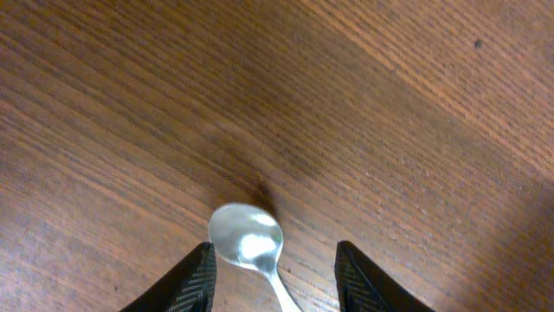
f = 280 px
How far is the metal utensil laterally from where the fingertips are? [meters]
left 0.013 m
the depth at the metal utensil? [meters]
0.115 m
